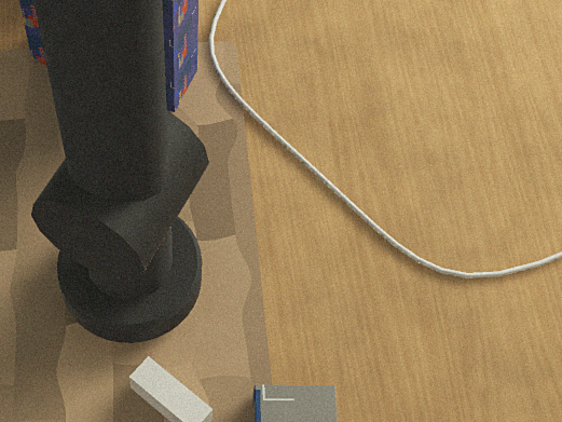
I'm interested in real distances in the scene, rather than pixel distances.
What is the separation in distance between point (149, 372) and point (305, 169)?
256 mm

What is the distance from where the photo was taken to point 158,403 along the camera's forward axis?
0.81 metres

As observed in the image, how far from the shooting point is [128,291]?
824 mm

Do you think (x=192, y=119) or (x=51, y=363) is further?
(x=192, y=119)

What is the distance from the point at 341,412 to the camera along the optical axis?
0.84m

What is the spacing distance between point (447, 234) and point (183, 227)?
0.802ft

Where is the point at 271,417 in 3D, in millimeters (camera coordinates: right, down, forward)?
(-8, 164, 808)

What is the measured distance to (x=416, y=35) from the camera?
41.27 inches

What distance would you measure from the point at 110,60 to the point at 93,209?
15.4 cm

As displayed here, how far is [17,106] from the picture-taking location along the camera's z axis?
964 millimetres

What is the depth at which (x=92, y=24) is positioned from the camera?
20.89 inches

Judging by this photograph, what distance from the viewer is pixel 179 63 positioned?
92.6cm

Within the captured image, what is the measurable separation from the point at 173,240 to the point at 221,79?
8.02 inches

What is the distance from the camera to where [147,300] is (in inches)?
33.01

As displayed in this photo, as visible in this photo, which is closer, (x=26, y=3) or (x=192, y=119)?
(x=26, y=3)

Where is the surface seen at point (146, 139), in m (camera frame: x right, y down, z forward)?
(-0.087, -0.046, 0.645)
